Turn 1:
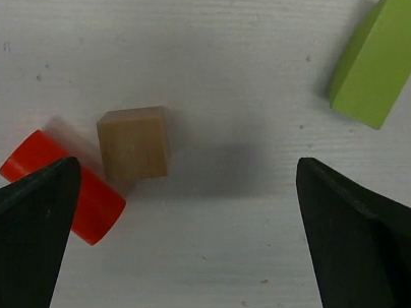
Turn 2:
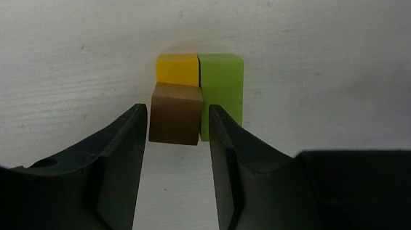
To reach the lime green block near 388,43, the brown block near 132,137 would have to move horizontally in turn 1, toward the right.
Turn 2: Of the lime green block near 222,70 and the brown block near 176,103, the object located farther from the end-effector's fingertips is the lime green block.
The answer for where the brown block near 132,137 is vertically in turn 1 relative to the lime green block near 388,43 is down.
